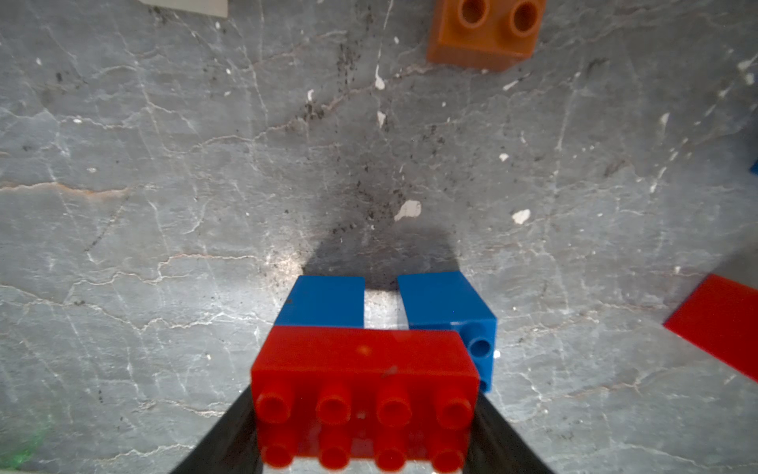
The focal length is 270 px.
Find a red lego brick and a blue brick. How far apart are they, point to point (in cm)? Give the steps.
Red lego brick: pixel (367, 394), depth ≈ 7.5 cm
Blue brick: pixel (325, 300), depth ≈ 11.0 cm
Offset in the image plane ≈ 2.4 cm
Depth offset = 11.0 - 7.5 = 3.5 cm
Straight-line distance = sqrt(offset in the image plane^2 + depth offset^2) = sqrt(2.4^2 + 3.5^2) = 4.2 cm
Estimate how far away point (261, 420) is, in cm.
7.8
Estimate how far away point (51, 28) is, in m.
0.102
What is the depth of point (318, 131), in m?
0.112
